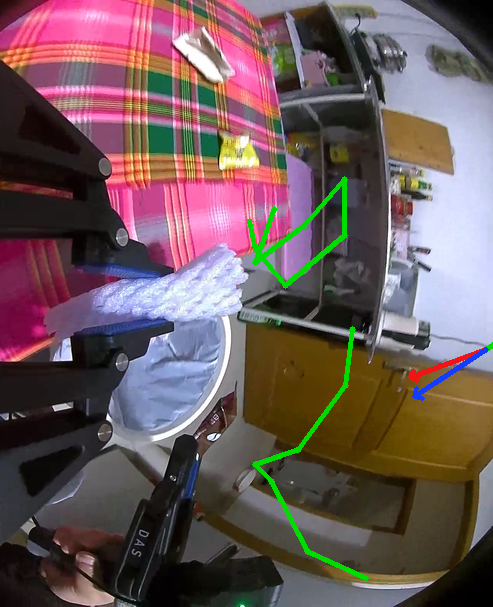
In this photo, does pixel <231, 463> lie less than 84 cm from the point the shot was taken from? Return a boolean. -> false
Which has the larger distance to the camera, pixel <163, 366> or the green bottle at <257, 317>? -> the green bottle at <257, 317>
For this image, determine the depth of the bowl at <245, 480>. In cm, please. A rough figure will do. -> 182 cm
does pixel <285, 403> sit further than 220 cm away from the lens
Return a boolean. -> false
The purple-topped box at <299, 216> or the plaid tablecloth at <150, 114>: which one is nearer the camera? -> the plaid tablecloth
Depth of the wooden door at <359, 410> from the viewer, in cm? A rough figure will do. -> 101 cm
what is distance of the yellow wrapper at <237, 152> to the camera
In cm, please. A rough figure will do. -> 25 cm
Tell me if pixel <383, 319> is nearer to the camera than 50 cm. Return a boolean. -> false
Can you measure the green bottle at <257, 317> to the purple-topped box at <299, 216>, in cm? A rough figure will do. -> 54 cm
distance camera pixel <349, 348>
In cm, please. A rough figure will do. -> 100 cm
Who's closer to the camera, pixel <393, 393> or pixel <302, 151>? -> pixel <393, 393>
